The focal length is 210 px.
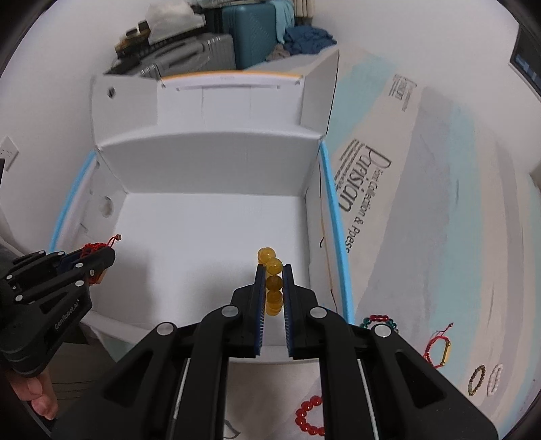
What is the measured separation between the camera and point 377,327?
0.200 ft

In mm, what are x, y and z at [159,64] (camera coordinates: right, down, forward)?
(-336, -451, 403)

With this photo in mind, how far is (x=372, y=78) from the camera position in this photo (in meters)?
0.600

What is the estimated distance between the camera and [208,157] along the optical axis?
264mm

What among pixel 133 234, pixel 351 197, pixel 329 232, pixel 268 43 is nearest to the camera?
pixel 329 232

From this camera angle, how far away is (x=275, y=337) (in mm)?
232

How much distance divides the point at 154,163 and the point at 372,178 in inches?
15.21

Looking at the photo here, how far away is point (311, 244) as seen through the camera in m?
0.278

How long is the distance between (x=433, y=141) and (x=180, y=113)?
70.4cm

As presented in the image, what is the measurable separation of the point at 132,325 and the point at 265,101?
489mm

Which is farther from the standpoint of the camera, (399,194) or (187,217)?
(399,194)

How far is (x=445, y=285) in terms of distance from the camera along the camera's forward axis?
26.7cm

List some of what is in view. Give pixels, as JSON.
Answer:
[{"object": "brown bead bracelet", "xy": [476, 379]}, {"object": "gold bar", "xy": [440, 349]}, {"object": "multicoloured bead bracelet", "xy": [379, 320]}, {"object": "yellow bead bracelet", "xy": [273, 281]}, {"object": "red bead bracelet", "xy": [309, 421]}]

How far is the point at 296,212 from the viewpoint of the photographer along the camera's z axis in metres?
0.323

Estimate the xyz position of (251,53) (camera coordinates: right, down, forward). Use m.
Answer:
(-0.096, -0.659, 0.626)

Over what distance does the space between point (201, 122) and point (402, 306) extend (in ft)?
1.754

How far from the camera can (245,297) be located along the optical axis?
0.087 m
